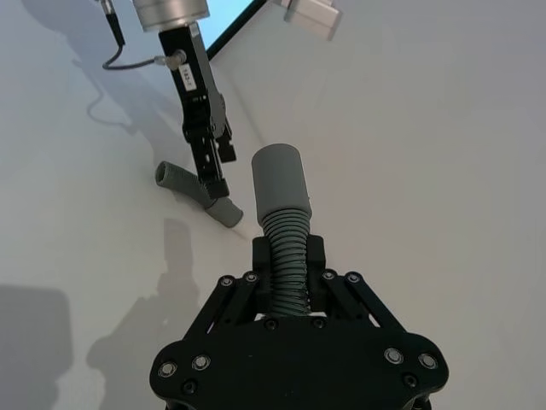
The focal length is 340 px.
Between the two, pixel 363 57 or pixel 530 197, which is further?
pixel 363 57

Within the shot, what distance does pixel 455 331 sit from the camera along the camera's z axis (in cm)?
43.2

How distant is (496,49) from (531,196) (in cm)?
21.7

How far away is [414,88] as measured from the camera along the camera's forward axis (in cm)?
51.9

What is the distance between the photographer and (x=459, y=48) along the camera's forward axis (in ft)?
1.621

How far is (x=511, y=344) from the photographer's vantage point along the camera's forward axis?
0.391 m

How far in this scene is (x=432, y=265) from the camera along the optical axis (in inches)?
18.42

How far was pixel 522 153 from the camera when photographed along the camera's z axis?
16.84 inches

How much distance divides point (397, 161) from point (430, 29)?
21.1 centimetres

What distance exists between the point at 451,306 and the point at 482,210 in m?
0.133

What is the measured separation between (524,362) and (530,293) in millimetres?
79

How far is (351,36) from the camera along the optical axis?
57.2 cm

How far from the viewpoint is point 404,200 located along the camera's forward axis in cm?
51.4

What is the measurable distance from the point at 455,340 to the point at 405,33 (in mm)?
462

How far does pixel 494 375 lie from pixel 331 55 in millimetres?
529

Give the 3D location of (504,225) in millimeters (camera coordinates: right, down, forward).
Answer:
(290, 25, 418)

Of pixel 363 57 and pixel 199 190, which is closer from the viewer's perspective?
pixel 199 190

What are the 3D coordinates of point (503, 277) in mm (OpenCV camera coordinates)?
(282, 89, 408)

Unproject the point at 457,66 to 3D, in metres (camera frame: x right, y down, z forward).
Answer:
(0.271, -0.205, 0.492)

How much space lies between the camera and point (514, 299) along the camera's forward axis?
15.64 inches

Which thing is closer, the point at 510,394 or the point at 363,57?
the point at 510,394
